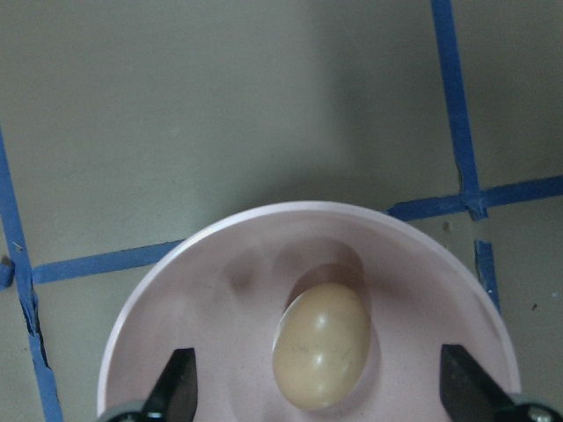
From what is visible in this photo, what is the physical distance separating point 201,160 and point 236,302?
7.4cm

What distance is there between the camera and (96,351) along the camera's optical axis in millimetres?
216

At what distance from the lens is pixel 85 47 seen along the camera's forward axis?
20.8cm

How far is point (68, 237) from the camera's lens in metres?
0.213

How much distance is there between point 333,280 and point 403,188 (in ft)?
0.194

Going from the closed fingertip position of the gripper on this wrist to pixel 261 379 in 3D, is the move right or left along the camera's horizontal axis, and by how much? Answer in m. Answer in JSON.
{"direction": "left", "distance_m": 0.024}

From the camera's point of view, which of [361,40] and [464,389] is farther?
[361,40]

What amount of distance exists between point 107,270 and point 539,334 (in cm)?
22.8

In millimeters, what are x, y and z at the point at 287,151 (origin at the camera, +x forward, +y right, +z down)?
(209, 2, -31)

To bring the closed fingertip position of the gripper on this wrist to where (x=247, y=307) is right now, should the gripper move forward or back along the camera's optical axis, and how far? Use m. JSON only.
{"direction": "forward", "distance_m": 0.044}

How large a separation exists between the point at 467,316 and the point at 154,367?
13.0 centimetres

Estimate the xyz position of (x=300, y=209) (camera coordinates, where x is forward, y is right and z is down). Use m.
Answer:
(0.153, 0.006, -0.001)

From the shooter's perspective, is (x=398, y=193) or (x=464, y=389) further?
(x=398, y=193)

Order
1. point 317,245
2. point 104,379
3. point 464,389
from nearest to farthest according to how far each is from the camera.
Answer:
point 464,389
point 104,379
point 317,245

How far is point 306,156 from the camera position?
0.209 m

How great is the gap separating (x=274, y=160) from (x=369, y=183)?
50 millimetres

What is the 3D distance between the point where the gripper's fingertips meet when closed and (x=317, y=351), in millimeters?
18

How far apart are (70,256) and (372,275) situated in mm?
156

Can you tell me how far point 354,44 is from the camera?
206 millimetres

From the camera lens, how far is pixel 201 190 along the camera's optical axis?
0.211 metres

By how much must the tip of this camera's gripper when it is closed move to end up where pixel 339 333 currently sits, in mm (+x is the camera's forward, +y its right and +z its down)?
(18, 12, -4)

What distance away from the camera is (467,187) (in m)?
0.209

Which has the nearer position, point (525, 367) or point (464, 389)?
point (464, 389)

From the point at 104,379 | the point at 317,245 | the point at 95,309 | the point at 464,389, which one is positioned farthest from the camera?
the point at 95,309

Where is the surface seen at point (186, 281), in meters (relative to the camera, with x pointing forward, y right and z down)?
(0.182, -0.044, 0.031)

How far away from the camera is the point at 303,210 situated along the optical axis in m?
0.154

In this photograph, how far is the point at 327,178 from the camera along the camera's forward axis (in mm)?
209
